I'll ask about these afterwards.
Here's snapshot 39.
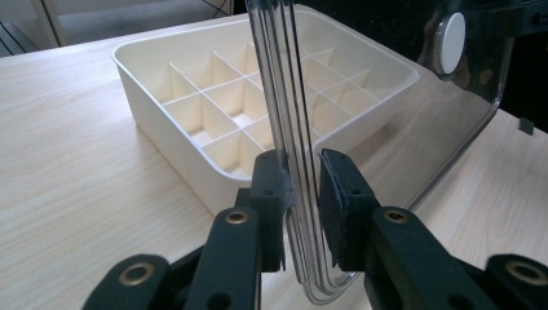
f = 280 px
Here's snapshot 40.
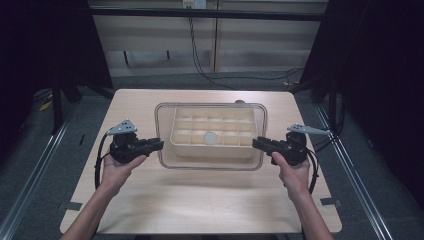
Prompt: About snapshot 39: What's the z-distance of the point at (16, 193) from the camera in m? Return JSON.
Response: {"value_m": 0.229}

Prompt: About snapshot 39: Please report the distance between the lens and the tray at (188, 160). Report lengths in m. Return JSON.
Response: {"value_m": 0.223}

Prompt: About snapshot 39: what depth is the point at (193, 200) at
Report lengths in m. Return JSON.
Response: {"value_m": 0.254}

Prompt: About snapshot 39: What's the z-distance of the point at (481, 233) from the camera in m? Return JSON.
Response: {"value_m": 0.291}

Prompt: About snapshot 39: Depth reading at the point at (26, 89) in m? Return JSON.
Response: {"value_m": 0.308}

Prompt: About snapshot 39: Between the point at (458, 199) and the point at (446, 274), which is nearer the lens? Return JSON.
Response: {"value": "point at (446, 274)"}

